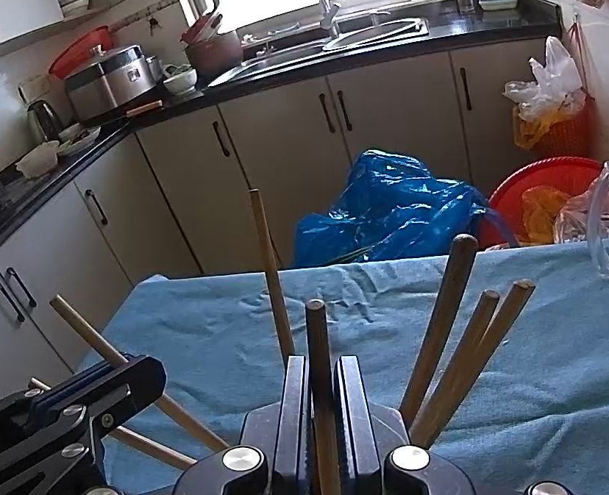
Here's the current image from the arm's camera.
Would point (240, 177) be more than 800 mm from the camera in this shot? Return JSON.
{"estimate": true}
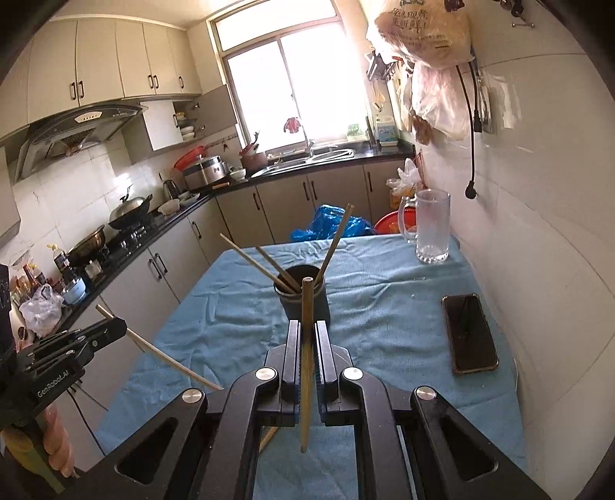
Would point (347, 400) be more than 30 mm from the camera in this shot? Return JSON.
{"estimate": true}
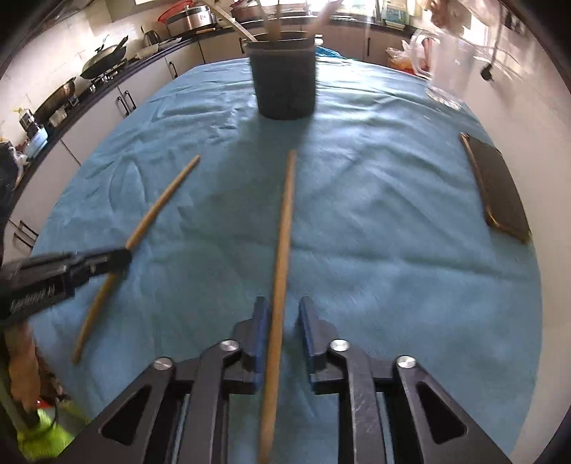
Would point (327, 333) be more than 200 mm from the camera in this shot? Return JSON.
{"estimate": false}
